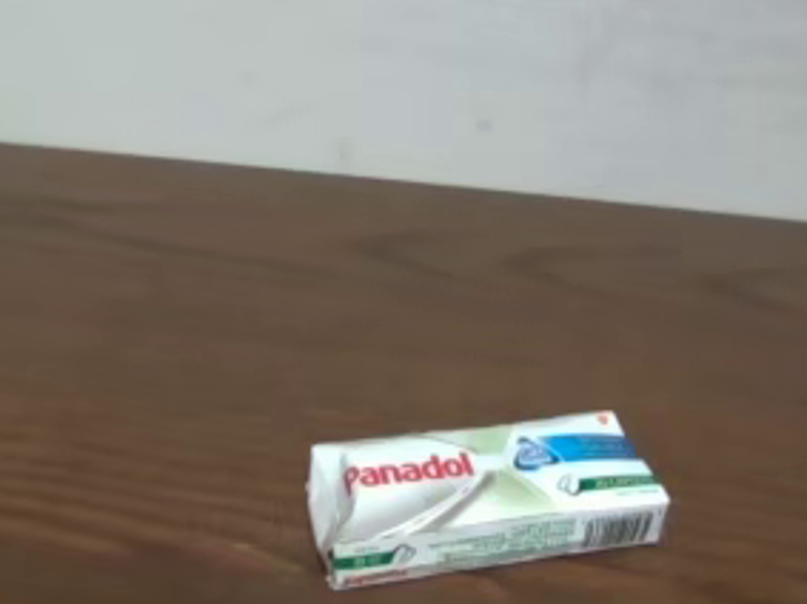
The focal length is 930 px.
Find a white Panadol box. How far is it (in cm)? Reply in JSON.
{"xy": [449, 500], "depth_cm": 31.7}
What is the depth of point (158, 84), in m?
0.59
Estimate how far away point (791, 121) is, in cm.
56.6
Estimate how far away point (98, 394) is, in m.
0.40
